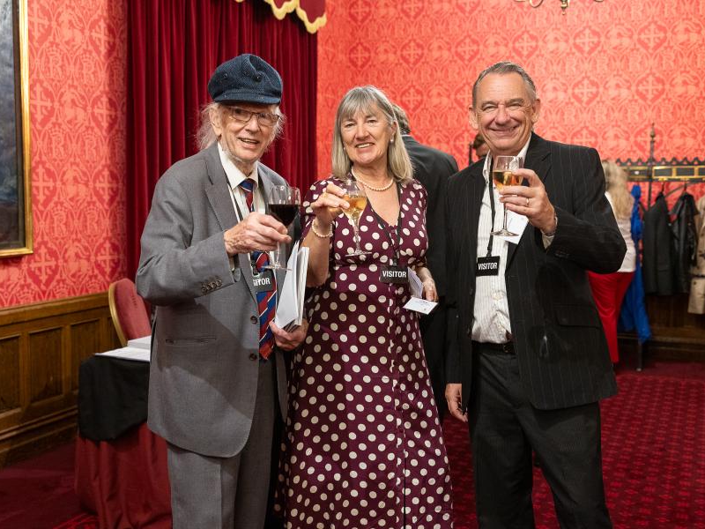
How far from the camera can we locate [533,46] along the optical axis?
7004 mm

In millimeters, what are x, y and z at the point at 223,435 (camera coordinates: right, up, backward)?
(-333, -442, -1846)

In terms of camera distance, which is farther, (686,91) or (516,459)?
(686,91)

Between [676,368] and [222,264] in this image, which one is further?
[676,368]

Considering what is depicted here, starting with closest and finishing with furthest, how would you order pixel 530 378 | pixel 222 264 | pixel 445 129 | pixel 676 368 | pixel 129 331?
pixel 222 264 < pixel 530 378 < pixel 129 331 < pixel 676 368 < pixel 445 129

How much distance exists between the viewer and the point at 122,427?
114 inches

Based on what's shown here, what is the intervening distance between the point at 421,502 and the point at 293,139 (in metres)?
4.57

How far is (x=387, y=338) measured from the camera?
2254mm

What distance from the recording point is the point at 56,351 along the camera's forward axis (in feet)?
13.8

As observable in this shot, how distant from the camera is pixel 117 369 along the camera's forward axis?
2951 mm

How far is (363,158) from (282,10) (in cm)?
400

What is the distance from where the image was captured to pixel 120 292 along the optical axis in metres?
3.72

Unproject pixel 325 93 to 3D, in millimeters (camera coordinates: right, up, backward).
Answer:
(-279, 1781, -7437)

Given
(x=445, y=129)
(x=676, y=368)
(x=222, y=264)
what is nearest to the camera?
(x=222, y=264)

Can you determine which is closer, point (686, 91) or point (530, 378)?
point (530, 378)

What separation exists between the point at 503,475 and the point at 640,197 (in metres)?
5.20

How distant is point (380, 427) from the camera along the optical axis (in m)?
2.25

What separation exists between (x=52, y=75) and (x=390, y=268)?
9.28 feet

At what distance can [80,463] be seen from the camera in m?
3.09

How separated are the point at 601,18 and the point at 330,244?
18.4ft

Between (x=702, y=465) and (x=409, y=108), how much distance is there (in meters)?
4.75

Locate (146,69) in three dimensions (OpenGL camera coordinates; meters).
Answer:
(-1.33, 1.27, -4.64)

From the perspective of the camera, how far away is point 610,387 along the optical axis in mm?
2015
